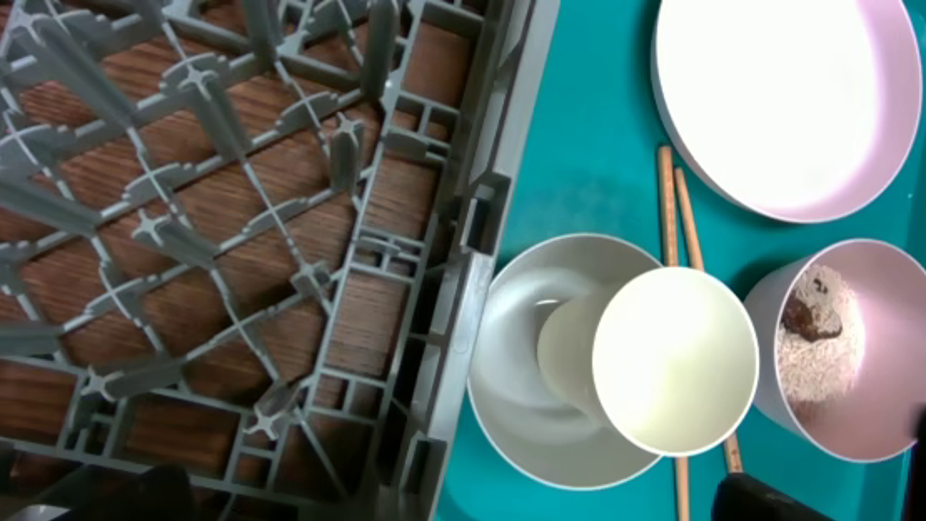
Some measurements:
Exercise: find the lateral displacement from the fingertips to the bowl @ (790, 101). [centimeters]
Approximately 21.0 cm to the right.

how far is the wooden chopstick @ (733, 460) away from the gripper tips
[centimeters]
28.3 cm away.

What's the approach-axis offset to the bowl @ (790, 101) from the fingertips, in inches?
11.4 in forward.

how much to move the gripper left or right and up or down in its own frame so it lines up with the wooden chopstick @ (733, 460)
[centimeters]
It's 16.4 cm to the right and 15.1 cm down in the gripper's frame.

